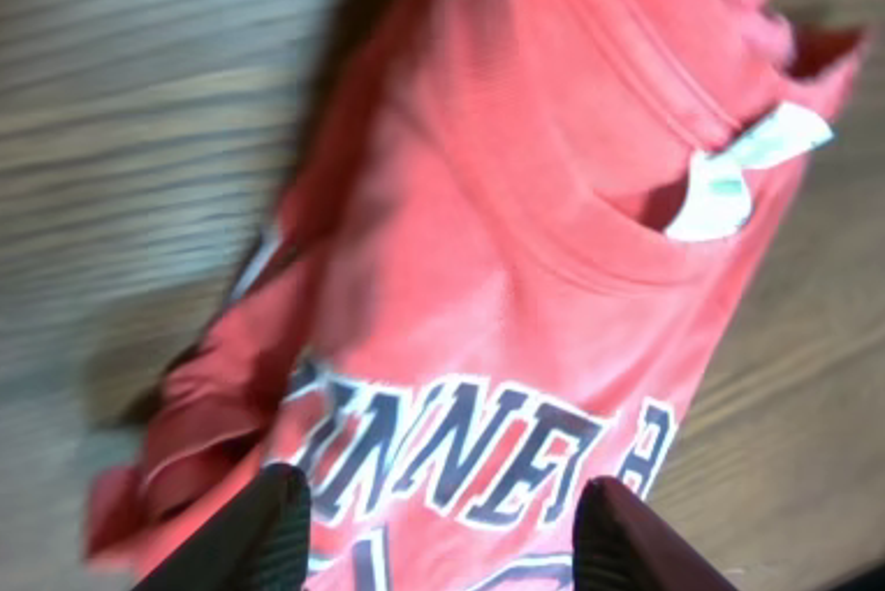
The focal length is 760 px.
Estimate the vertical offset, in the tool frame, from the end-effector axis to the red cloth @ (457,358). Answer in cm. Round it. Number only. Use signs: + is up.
-4
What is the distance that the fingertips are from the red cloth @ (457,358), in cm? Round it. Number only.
10
